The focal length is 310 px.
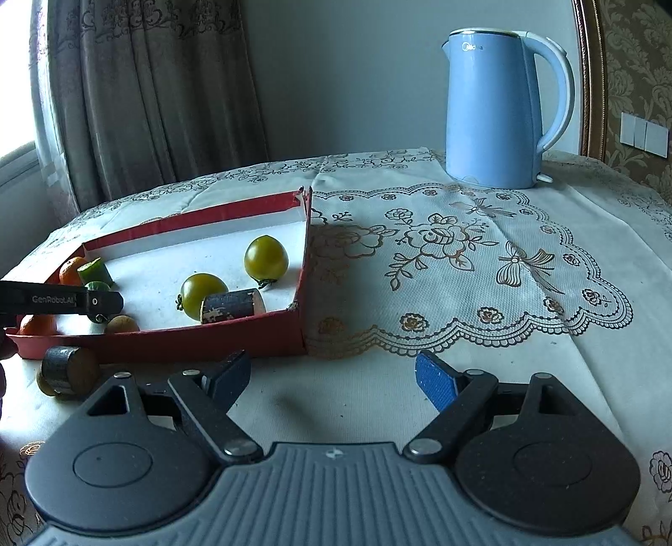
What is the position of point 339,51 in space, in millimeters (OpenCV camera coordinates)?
(15, -812, 942)

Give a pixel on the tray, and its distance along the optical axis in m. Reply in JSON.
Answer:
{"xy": [201, 341], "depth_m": 0.168}

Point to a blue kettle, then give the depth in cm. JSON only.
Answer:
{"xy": [499, 113], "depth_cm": 33.8}

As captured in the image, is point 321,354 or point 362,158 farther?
point 362,158

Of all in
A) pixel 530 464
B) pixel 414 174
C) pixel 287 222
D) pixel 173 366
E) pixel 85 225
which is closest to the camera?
pixel 530 464

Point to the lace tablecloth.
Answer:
(462, 261)

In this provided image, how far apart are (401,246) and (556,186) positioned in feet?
1.03

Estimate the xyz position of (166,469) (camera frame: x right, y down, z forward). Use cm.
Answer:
(-3.2, 3.7, 4.4)

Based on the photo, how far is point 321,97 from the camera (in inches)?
42.47

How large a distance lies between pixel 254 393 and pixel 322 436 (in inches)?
1.88

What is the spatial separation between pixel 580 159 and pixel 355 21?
2.829ft

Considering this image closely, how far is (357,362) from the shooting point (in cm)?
17.4

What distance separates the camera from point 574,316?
0.568ft

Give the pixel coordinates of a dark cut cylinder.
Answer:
(67,370)

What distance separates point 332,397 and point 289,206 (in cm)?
22.1

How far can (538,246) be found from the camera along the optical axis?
0.25 meters

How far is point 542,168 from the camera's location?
1.459ft

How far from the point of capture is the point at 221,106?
1.07 meters

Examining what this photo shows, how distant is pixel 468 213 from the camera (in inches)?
12.54

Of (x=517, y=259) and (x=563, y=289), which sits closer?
(x=563, y=289)

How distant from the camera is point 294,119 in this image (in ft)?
3.85
